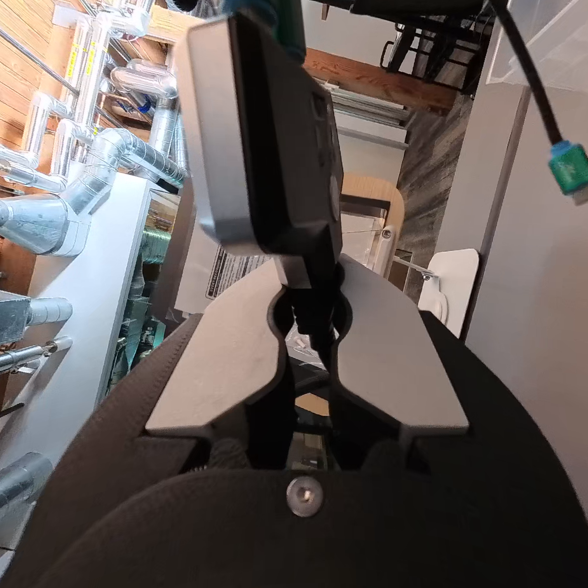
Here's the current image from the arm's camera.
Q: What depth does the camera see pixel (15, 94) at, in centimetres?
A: Approx. 254.1 cm.
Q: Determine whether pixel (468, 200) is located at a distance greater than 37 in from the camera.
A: No.
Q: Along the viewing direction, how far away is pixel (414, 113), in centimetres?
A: Approx. 391.7 cm.
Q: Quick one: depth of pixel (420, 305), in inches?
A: Approx. 21.9 in.
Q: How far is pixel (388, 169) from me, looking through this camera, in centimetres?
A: Approx. 399.2 cm.
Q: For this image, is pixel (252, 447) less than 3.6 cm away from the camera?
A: No.
